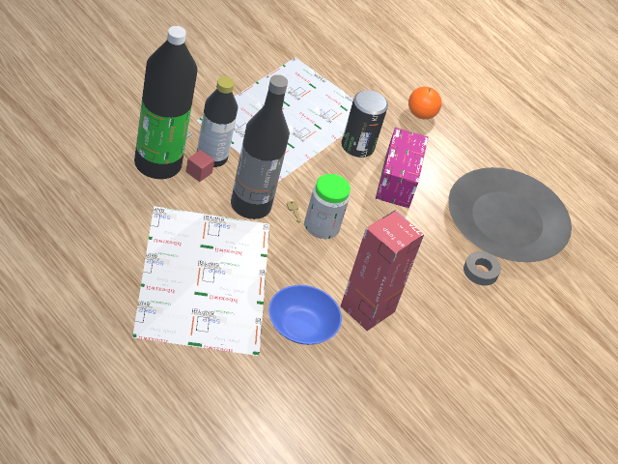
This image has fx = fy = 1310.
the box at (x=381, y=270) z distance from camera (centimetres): 213
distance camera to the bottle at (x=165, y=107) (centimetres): 226
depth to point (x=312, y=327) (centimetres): 222
